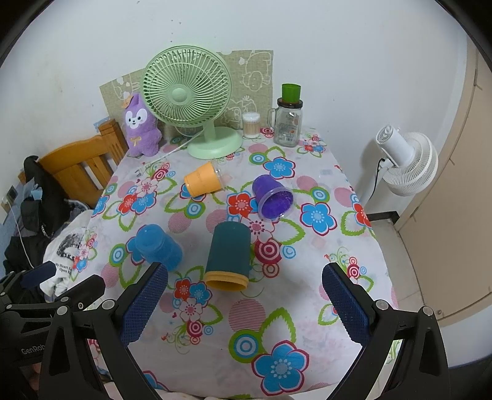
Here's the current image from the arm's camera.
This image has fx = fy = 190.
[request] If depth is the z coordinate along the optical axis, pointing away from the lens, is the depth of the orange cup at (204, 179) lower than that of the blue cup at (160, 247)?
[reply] no
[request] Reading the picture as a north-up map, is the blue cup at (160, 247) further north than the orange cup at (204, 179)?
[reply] no
